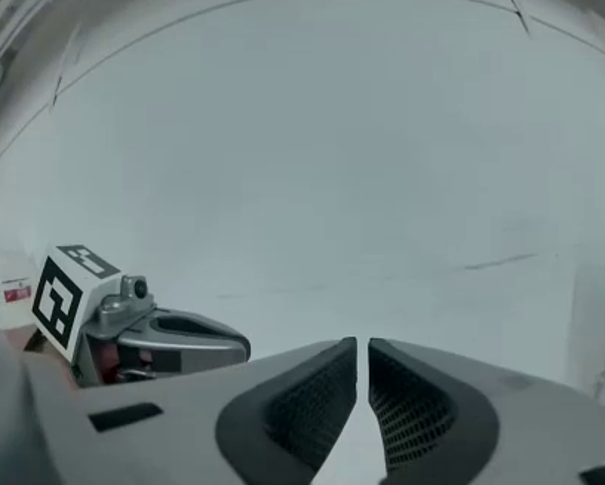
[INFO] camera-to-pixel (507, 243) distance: 20in.
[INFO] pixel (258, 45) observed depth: 25in.
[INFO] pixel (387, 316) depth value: 23in.
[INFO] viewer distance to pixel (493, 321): 20in.
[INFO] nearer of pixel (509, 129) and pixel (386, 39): Pixel (509, 129).
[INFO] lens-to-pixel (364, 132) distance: 23in.
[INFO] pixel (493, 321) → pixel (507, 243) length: 10in.
